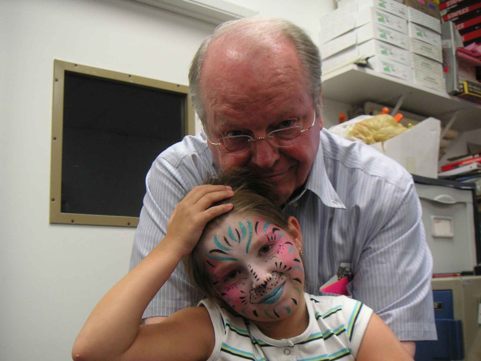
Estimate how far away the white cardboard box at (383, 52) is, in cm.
245.7
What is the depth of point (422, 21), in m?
2.736
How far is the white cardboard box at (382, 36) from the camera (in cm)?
245.5
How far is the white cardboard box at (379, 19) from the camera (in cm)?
248.0
